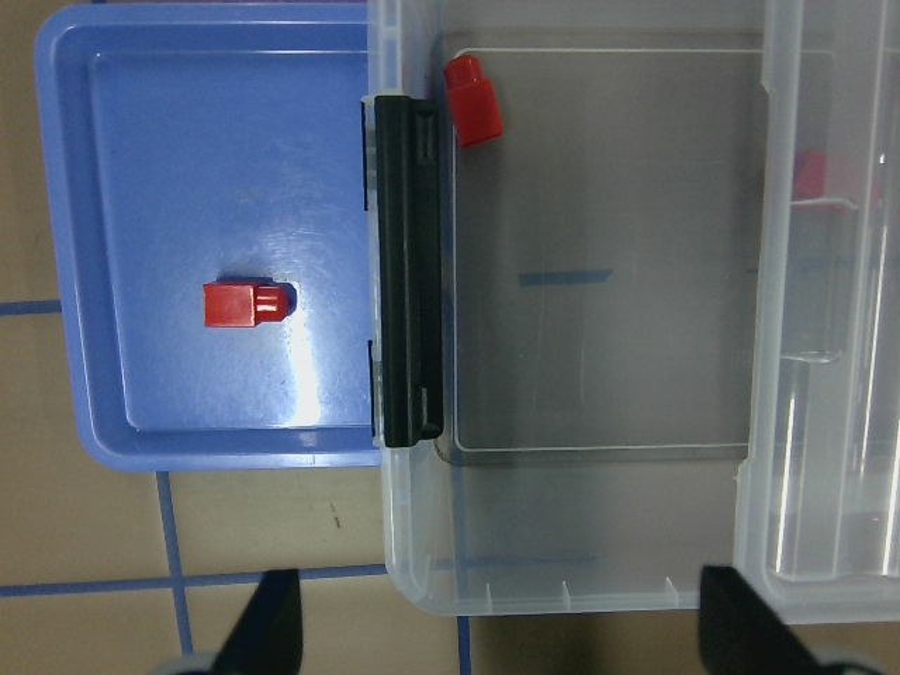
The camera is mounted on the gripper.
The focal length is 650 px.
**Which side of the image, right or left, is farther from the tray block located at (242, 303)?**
right

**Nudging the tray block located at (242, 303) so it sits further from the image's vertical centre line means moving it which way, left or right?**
left

